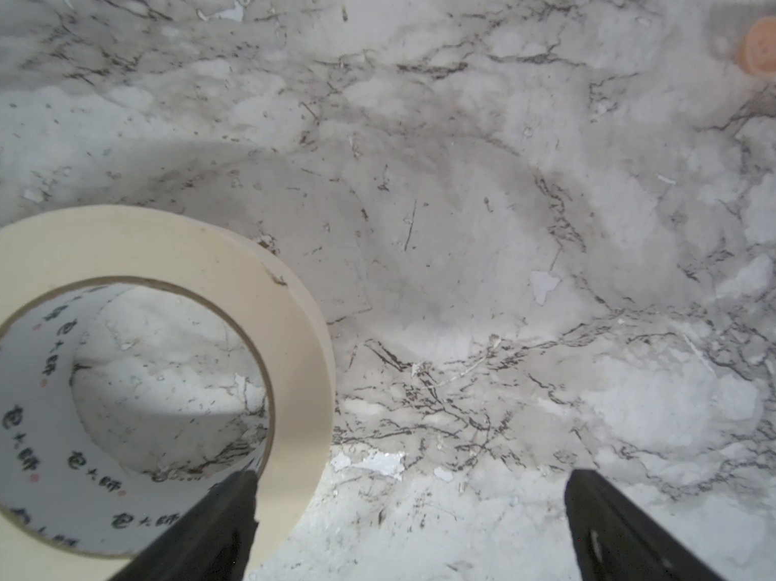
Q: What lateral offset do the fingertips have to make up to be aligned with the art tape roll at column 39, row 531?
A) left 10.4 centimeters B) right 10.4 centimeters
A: A
